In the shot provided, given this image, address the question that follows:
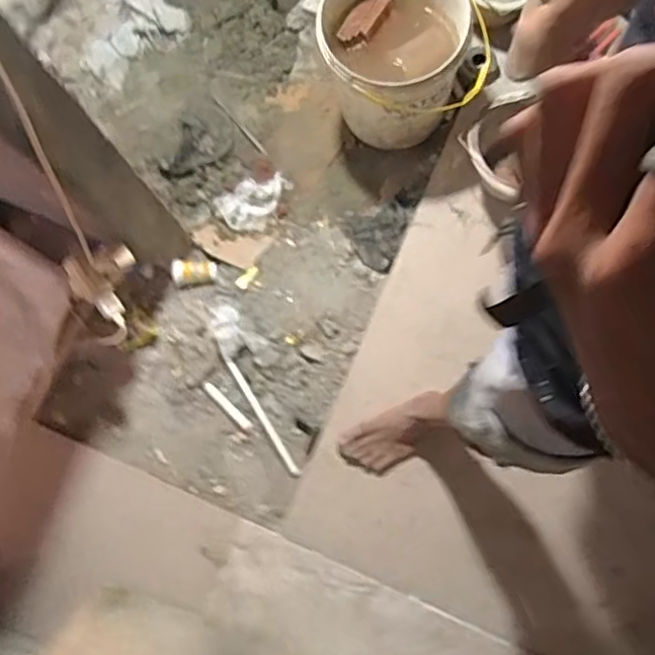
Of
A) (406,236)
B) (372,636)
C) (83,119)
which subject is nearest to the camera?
(83,119)

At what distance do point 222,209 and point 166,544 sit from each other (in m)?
0.772

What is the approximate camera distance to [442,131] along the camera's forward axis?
155.6cm

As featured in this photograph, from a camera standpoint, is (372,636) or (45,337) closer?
(372,636)

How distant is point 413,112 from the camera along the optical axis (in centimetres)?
133.9

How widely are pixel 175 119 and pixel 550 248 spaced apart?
1.630 meters

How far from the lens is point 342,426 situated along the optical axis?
142.2 centimetres

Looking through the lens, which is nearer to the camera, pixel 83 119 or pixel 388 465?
pixel 83 119

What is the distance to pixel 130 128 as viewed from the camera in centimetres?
170.0

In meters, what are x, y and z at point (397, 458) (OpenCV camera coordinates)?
(0.151, 0.278, 1.407)

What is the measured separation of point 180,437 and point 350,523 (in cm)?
42.3

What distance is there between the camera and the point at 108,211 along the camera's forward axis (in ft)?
3.742

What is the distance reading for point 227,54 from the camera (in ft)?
5.597

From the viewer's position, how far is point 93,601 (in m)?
1.344

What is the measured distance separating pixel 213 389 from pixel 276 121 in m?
0.688

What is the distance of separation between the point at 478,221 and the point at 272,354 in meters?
0.577

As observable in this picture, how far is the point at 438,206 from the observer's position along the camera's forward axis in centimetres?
151.9

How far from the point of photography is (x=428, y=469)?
1.436m

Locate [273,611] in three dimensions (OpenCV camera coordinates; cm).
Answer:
(-10.9, 58.2, 138.1)

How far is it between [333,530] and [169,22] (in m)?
1.394

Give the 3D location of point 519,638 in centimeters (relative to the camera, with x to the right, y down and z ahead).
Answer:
(39.2, 62.8, 135.2)

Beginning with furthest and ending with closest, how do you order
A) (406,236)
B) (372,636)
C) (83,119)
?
(406,236) → (372,636) → (83,119)
